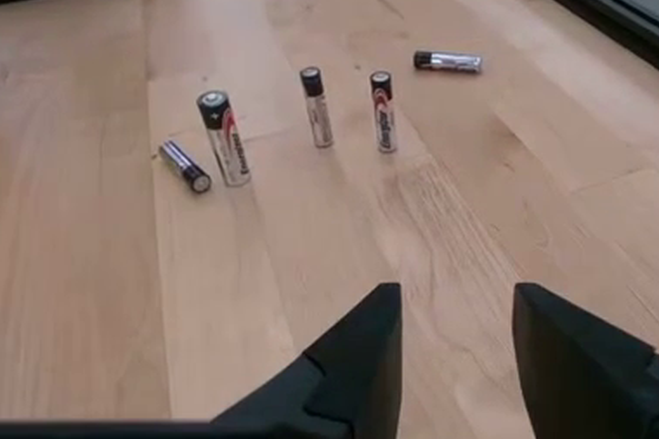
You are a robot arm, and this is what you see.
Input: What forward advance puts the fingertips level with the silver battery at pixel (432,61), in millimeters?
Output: 268
